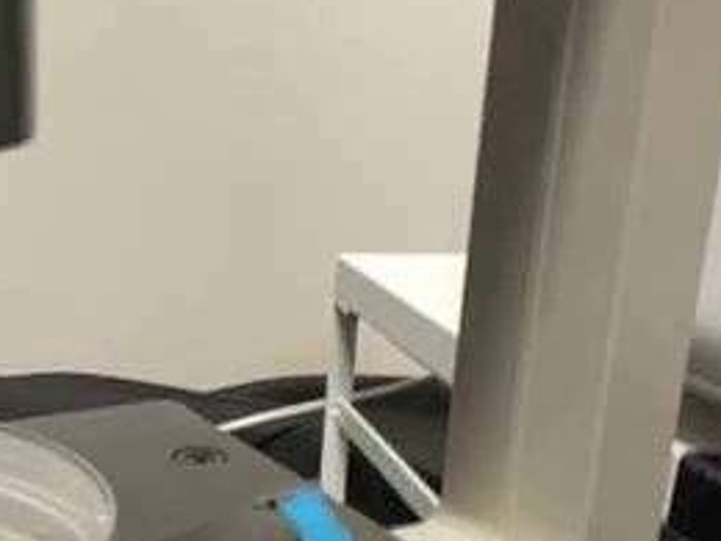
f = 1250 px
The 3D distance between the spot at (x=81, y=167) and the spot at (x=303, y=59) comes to 199 millimeters.
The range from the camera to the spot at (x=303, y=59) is 1032 millimeters.
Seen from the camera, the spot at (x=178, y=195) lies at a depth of 1026 millimeters.
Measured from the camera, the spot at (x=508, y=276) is 254 millimeters away.
